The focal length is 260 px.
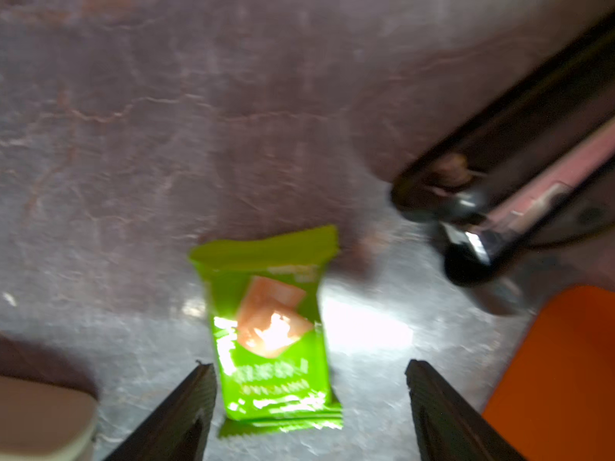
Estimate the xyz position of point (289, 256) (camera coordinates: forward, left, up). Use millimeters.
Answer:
(92, 6, -9)

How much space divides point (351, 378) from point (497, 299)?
0.074 m

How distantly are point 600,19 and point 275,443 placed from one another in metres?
0.216

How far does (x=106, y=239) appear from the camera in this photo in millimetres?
98

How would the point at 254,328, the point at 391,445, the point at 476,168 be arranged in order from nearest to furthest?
the point at 476,168, the point at 254,328, the point at 391,445

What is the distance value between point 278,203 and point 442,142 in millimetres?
66

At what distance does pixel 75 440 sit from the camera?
0.326 ft

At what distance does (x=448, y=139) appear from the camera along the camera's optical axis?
0.096 meters

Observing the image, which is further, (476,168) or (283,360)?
(283,360)

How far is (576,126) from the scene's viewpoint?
0.076 meters

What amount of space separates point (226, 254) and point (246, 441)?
9.9 centimetres

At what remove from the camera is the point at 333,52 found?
0.285 feet

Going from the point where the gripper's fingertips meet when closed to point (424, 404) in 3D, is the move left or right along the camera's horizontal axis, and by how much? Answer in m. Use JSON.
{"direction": "right", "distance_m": 0.036}

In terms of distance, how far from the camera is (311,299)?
94mm

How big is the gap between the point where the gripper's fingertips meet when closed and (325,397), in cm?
2.1

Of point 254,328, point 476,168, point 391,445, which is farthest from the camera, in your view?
point 391,445

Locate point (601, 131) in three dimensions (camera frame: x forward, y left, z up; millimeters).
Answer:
(77, -90, 28)

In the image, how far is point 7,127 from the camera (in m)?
0.086

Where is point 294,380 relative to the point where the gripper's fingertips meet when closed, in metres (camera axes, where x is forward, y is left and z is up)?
(0.010, 0.007, -0.007)

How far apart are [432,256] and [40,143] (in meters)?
0.150

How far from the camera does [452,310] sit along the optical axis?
0.120m

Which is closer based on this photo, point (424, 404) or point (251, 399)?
point (424, 404)

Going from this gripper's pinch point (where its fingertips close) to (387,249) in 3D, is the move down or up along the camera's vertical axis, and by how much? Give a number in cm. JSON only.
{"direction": "up", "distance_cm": 4.2}

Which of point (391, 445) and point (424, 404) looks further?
point (391, 445)

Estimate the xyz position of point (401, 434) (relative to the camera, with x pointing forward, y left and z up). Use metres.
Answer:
(0.139, -0.051, -0.103)

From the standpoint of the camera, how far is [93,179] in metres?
0.092

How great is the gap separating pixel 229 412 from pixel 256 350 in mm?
31
